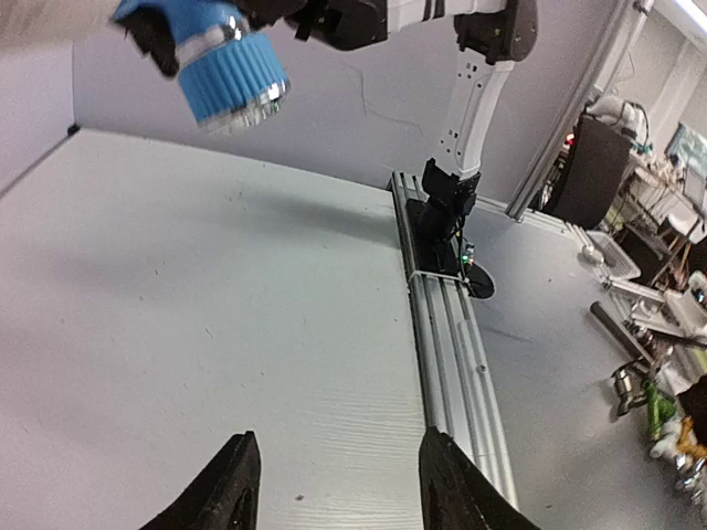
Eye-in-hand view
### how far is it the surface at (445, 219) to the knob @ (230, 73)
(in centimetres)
54.4 centimetres

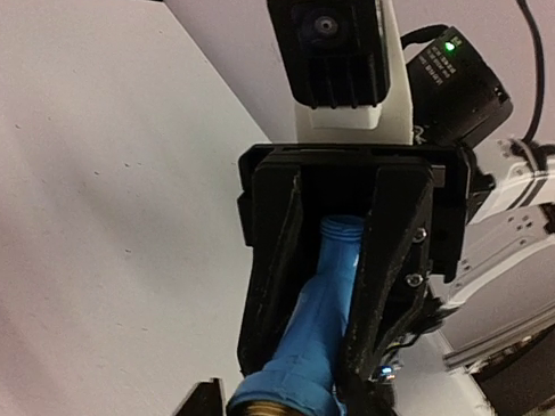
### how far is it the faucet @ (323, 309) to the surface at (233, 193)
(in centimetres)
46.7 centimetres

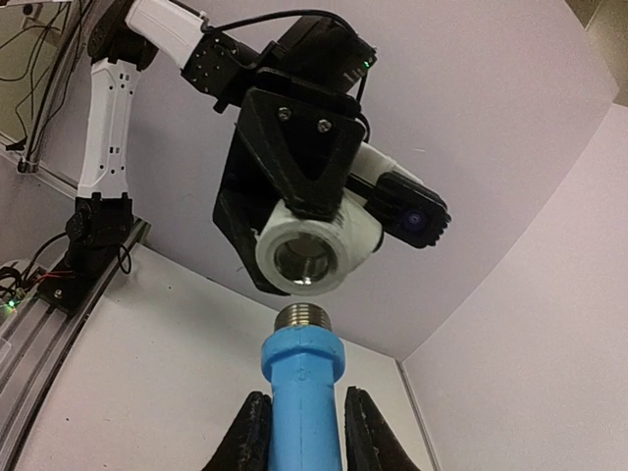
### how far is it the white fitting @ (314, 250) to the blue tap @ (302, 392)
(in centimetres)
6.3 centimetres

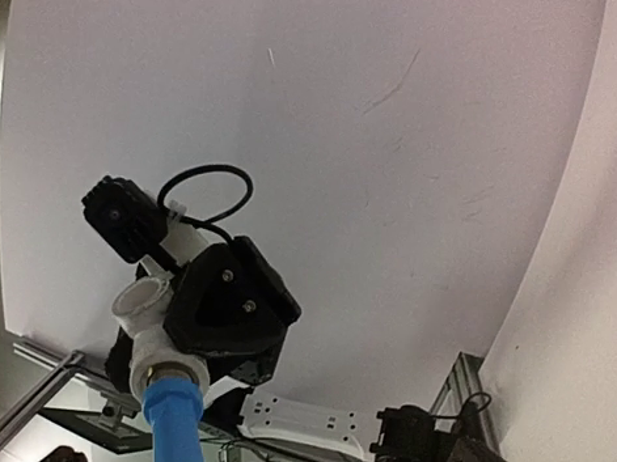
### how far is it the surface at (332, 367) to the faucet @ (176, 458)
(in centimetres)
65.5 centimetres

